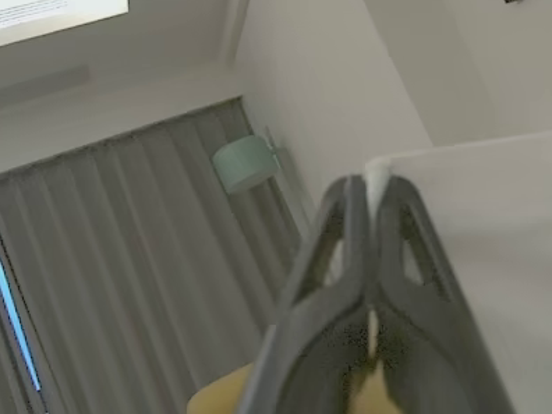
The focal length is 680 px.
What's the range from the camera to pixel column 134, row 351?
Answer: ~3.60 meters
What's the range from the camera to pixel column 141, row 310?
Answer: ~3.65 meters
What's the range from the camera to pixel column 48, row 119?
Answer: ~3.73 meters
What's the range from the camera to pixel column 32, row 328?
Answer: ~3.56 meters
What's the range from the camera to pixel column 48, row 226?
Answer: ~3.68 meters
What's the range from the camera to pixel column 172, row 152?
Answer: ~3.87 meters
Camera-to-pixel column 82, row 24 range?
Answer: ~3.09 meters
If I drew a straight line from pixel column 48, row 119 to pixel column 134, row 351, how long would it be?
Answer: ~1.30 meters
